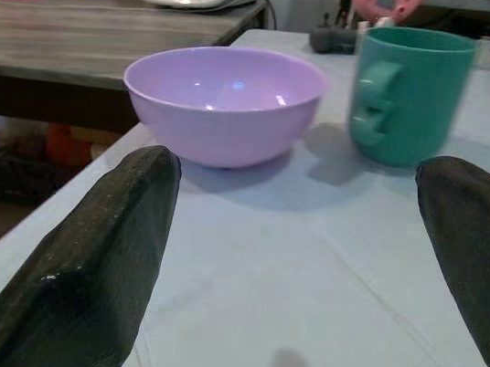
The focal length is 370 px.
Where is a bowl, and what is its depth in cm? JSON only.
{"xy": [224, 100], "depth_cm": 31.9}
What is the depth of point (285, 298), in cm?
17.3
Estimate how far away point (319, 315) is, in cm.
16.6
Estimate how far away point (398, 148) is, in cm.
26.4
